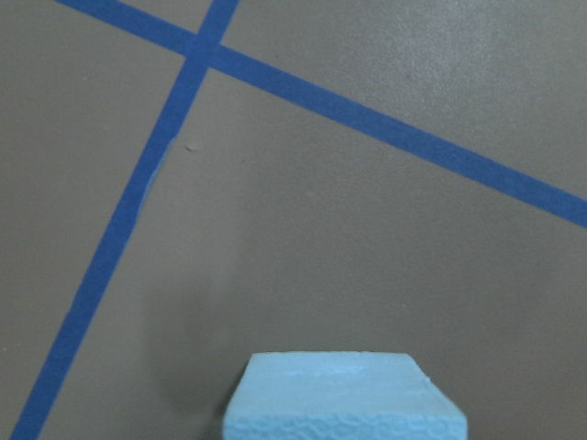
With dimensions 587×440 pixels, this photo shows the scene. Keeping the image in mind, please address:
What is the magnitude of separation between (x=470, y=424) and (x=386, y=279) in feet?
0.209

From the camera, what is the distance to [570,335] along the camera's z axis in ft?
0.529

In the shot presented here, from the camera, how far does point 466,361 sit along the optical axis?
0.531 ft

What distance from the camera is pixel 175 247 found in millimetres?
166

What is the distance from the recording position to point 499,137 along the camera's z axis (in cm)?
16.5

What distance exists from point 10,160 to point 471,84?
0.185 metres

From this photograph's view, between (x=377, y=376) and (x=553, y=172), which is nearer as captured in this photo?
(x=377, y=376)

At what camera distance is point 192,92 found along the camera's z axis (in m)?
0.168

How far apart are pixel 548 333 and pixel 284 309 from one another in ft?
0.332

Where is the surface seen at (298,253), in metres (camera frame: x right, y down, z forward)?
(0.002, 0.014, 0.165)

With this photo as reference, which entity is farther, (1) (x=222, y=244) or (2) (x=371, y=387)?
(1) (x=222, y=244)

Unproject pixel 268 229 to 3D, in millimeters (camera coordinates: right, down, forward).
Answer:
(-10, 4, 165)

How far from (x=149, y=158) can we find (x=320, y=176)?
0.224 feet

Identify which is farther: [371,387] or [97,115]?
[97,115]

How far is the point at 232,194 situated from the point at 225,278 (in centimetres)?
3.3

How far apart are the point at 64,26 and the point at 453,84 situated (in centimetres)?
15.7

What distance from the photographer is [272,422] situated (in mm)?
99

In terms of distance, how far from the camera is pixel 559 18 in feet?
0.546

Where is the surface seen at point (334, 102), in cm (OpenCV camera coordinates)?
(1.6, -4.6, 16.7)

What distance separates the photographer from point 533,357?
161 mm

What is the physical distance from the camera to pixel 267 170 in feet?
0.546
